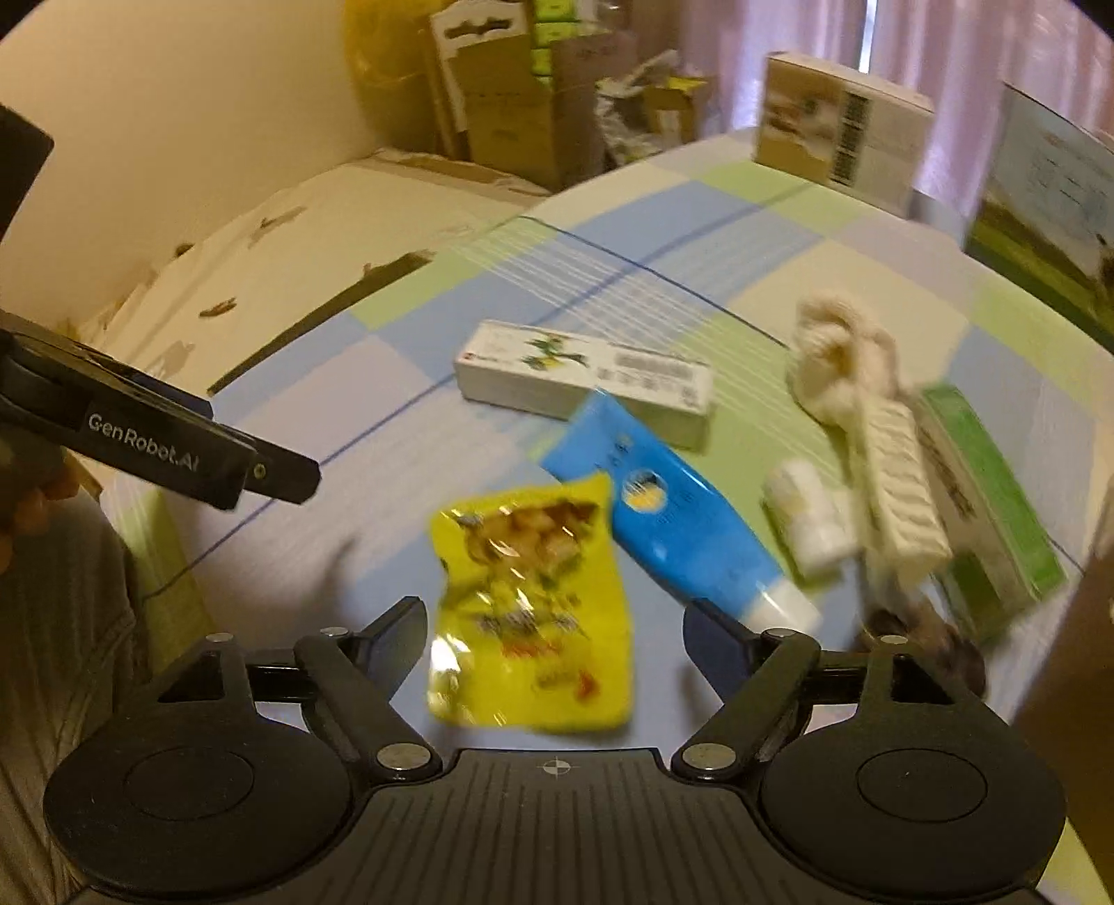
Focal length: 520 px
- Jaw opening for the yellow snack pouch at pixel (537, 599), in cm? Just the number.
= 7.0
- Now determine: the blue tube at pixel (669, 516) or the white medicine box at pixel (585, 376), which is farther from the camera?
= white medicine box
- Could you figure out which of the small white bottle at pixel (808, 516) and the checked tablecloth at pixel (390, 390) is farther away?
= checked tablecloth
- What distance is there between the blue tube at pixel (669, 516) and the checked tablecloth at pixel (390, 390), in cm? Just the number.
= 16.4
